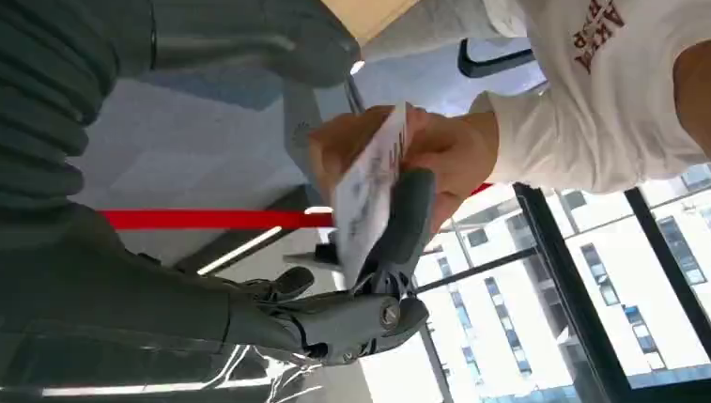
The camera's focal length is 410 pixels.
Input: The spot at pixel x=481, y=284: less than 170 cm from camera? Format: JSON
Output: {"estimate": false}
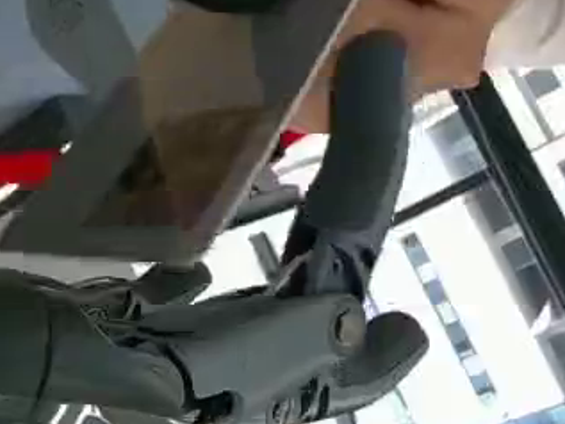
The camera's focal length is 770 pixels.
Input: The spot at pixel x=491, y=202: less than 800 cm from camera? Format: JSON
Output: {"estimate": true}
